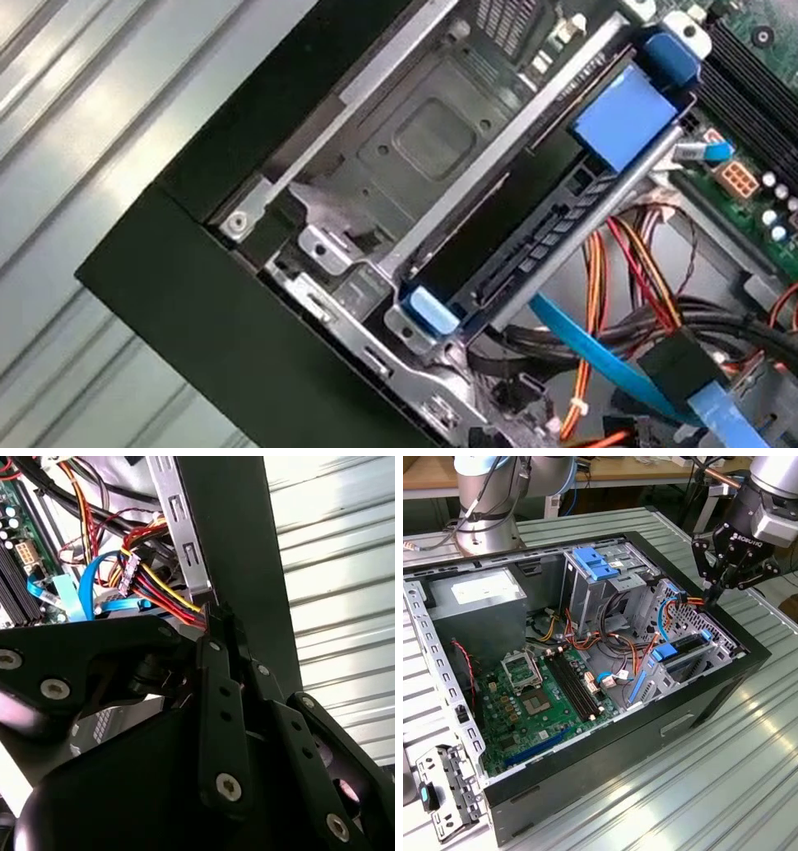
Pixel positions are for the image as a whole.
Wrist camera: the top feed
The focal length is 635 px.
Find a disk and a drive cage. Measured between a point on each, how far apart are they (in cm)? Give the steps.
Disk: pixel (549, 231), depth ≈ 19.8 cm
Drive cage: pixel (431, 145), depth ≈ 34.4 cm
Gap across the image ≈ 6.2 cm
Depth gap = 34.4 - 19.8 = 14.6 cm
Distance = sqrt(gap across the image^2 + depth gap^2) = sqrt(6.2^2 + 14.6^2) = 15.9 cm
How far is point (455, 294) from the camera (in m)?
0.196
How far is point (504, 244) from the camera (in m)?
0.195
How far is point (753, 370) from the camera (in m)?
0.292
